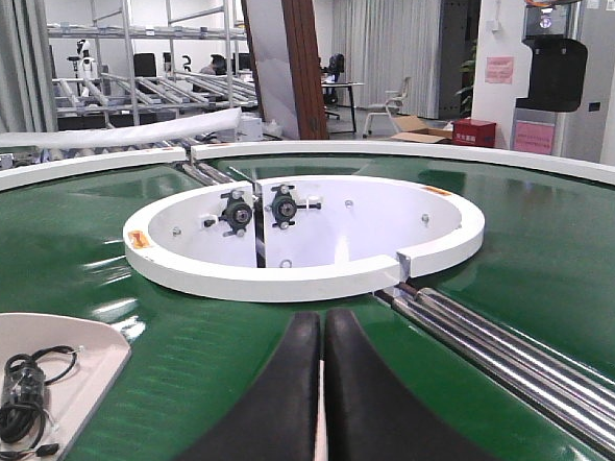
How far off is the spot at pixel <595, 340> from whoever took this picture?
58.8 cm
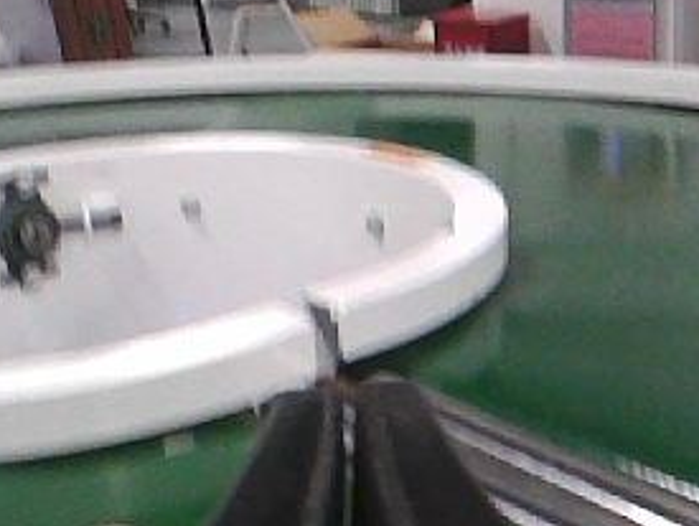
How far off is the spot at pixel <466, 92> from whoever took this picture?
161.9 cm
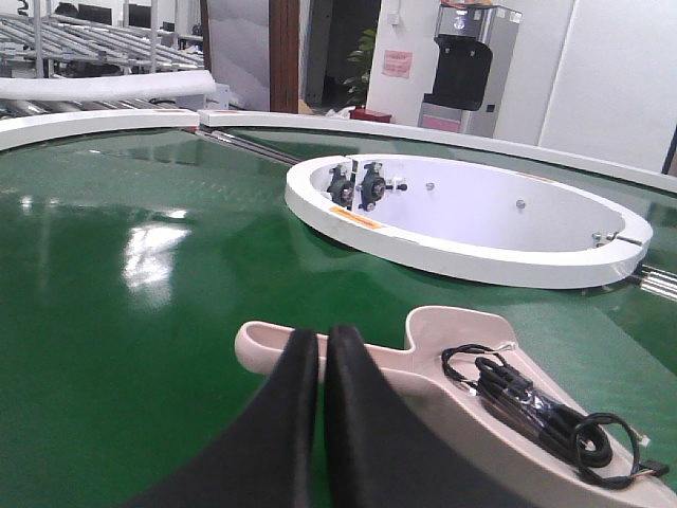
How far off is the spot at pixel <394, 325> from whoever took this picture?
50.7 cm
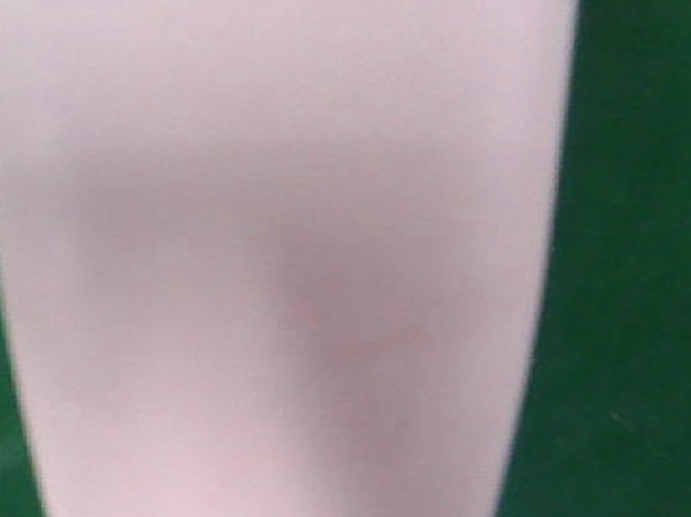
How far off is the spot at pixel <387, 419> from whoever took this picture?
7.0 cm
